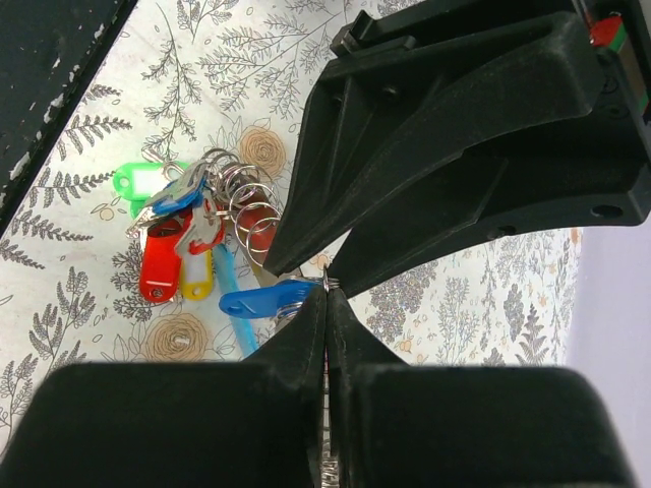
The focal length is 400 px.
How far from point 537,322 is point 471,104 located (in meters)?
0.548

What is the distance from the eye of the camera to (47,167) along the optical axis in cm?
21.3

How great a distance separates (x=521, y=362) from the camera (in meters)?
0.527

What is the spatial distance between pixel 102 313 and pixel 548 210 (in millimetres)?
230

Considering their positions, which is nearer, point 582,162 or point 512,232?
point 582,162

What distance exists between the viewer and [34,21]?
211 mm

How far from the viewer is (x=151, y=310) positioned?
0.797 feet

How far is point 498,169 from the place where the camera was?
140 mm

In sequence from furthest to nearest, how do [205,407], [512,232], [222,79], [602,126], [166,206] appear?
1. [222,79]
2. [166,206]
3. [512,232]
4. [602,126]
5. [205,407]

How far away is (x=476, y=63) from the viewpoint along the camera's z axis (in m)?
0.102

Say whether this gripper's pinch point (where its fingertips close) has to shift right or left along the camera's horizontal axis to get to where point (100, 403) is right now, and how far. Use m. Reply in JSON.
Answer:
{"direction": "left", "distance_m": 0.018}

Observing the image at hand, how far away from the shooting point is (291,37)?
0.315m

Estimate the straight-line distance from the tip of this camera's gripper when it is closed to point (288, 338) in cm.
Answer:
5.6

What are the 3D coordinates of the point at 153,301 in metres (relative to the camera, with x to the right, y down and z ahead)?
(-0.106, 0.032, 0.238)

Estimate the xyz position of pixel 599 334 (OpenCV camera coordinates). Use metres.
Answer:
(0.427, 0.136, 0.621)

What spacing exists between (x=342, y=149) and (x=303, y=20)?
0.780 ft

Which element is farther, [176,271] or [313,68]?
[313,68]

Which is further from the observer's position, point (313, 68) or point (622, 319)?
point (622, 319)

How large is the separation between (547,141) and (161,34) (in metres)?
0.241

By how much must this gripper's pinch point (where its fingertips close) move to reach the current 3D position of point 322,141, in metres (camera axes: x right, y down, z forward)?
(-0.002, -0.061, 0.011)

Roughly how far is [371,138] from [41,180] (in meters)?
0.183

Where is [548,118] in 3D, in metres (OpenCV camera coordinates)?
(0.052, -0.031, 0.094)

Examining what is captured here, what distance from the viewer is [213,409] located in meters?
0.032

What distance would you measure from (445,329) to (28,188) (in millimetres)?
376

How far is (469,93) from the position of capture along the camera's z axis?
9.6 cm

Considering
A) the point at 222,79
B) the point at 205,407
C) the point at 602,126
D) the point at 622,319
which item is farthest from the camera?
the point at 622,319

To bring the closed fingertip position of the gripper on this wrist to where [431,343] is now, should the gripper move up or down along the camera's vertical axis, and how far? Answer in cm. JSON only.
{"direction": "down", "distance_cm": 7.9}
